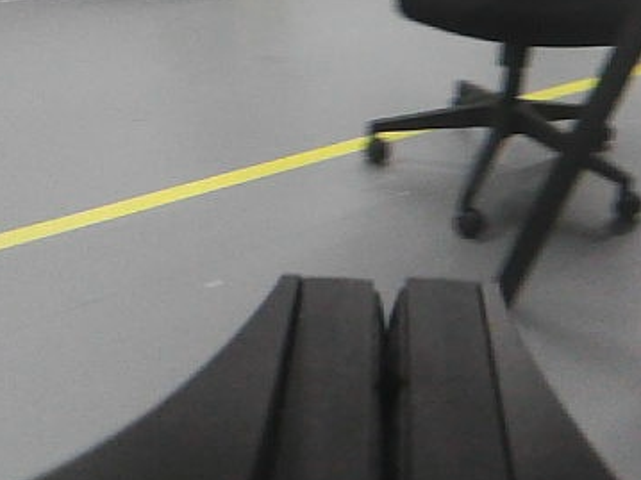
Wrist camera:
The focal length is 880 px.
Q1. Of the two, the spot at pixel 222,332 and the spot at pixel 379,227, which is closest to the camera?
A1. The spot at pixel 222,332

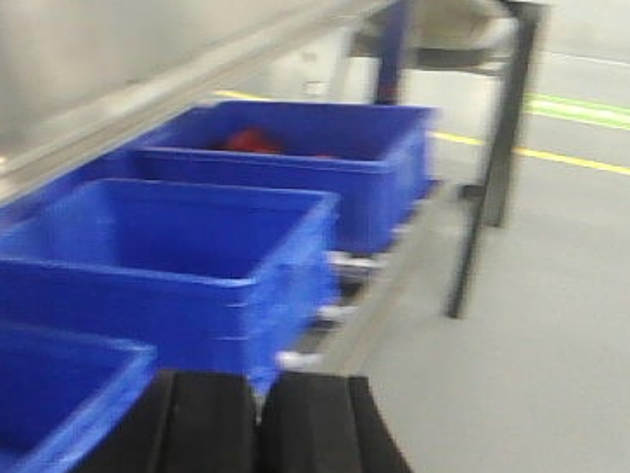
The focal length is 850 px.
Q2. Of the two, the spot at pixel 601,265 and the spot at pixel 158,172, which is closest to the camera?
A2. The spot at pixel 158,172

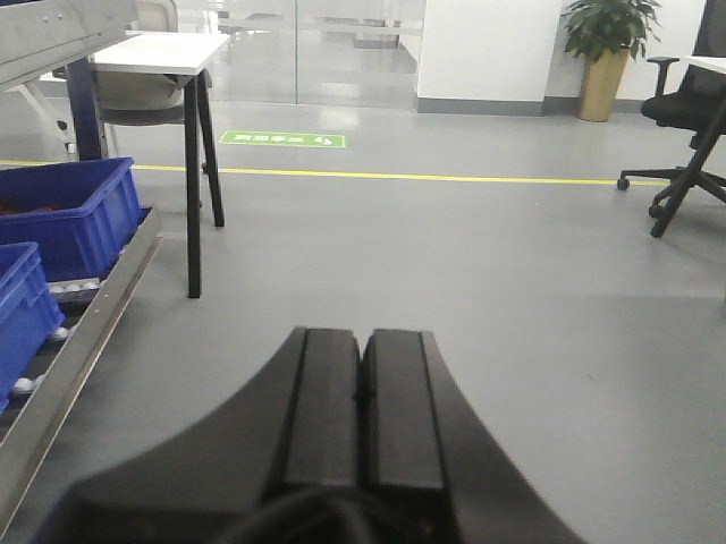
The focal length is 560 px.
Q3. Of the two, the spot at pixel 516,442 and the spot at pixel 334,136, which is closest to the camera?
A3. The spot at pixel 516,442

